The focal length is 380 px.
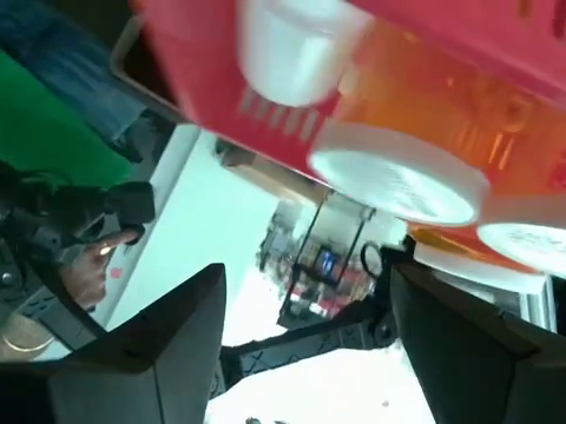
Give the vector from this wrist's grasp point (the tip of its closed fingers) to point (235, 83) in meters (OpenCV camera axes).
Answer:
(-0.027, -0.068, 0.037)

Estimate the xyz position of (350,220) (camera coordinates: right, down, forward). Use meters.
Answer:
(0.707, 0.093, 4.044)

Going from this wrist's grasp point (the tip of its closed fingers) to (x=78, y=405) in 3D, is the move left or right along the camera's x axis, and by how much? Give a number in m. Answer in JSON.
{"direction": "left", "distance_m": 0.031}

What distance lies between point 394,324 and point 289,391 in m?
4.270

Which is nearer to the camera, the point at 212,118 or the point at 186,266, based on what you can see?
the point at 212,118

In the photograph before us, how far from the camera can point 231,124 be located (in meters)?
0.151

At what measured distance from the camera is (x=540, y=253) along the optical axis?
0.088 meters

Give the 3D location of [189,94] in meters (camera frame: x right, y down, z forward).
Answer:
(-0.034, -0.042, 0.137)

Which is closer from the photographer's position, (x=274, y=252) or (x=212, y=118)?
(x=212, y=118)

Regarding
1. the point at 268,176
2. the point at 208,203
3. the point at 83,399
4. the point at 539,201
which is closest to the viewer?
the point at 83,399

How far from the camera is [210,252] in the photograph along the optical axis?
3431 mm

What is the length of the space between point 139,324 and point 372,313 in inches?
21.16

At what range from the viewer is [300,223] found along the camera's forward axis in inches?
160.39

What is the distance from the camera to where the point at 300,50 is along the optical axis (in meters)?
0.107

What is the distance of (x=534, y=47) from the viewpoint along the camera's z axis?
0.063 m

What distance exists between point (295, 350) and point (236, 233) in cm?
296.1

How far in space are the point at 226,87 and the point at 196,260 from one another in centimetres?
336.9

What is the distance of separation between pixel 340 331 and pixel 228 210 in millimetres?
2910

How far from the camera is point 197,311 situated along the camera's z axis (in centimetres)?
7.8

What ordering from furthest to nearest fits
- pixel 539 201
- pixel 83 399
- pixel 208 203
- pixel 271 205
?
pixel 271 205
pixel 208 203
pixel 539 201
pixel 83 399

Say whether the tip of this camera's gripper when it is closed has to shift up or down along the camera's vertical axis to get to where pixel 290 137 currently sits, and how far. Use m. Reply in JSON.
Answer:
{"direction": "up", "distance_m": 0.048}

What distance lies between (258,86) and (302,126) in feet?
0.091

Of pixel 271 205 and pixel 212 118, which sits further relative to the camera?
pixel 271 205

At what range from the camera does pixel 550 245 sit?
0.265 ft

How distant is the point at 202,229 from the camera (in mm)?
3350

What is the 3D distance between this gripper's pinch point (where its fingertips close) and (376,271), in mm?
518

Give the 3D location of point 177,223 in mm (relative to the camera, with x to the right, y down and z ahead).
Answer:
(-898, 95, 3251)
